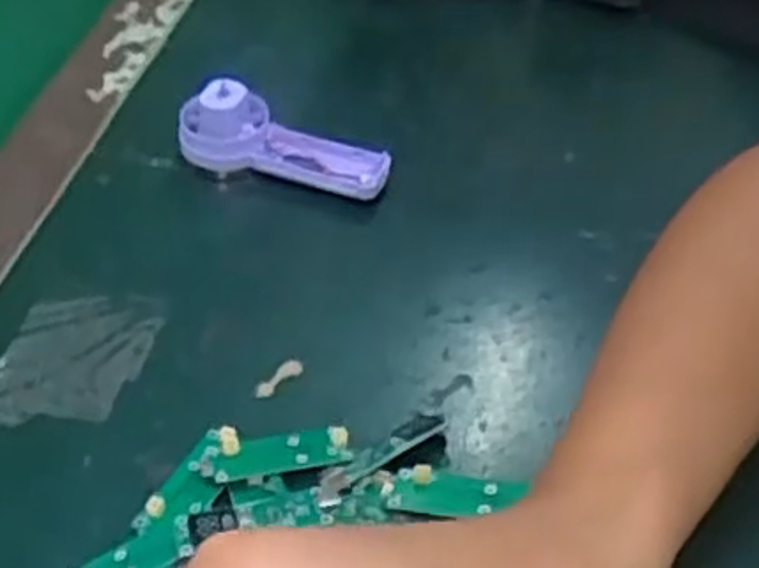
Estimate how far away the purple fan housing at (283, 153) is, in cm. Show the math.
Edge pixels: (182, 106), (376, 201)
Real size ~ 9.3 cm
Size in the image = sqrt((376 - 182)**2 + (201 - 106)**2) = 216 px
Focal length ~ 1080 px
Distance from the camera = focal length * real size / size in the image = 1080 * 9.3 / 216 = 46.5 cm
